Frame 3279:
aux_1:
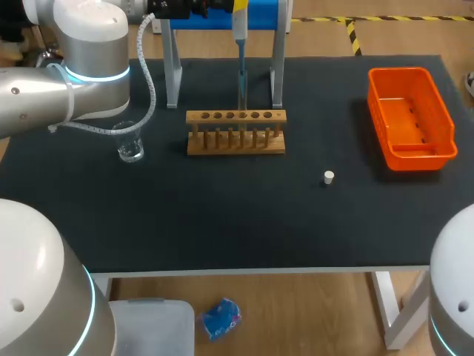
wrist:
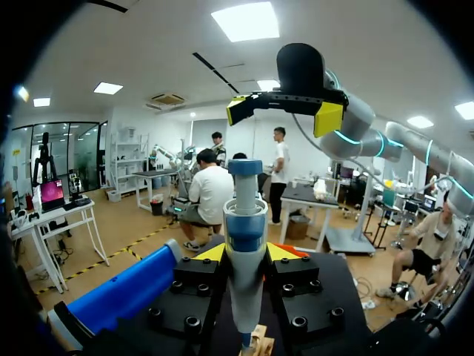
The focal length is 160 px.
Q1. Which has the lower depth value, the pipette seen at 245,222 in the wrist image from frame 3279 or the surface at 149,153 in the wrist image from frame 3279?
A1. The pipette seen at 245,222 in the wrist image from frame 3279.

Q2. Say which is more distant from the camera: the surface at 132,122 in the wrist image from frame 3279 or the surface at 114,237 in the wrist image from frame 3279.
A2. The surface at 132,122 in the wrist image from frame 3279.

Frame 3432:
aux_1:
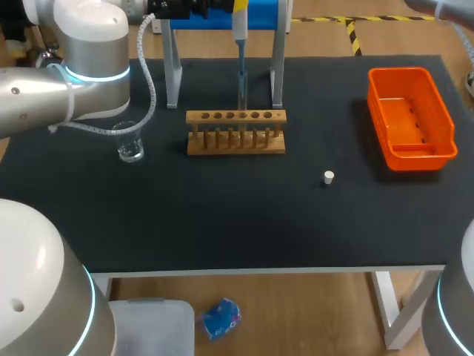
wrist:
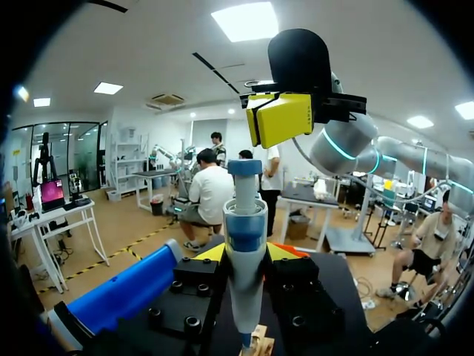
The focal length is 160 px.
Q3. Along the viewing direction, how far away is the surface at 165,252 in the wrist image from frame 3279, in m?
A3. 0.24 meters.

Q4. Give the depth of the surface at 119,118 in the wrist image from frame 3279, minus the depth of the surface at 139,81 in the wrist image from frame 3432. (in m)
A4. 1.10 meters.

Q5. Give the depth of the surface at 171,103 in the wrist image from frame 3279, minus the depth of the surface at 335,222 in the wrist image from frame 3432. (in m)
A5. 0.75 meters.

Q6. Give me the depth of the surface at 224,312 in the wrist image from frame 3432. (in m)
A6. 0.35 meters.

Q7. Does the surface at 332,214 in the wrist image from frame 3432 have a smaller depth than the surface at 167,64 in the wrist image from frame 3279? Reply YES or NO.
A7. NO.

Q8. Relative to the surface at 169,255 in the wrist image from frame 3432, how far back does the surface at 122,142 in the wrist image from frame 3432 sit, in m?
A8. 3.05 meters.

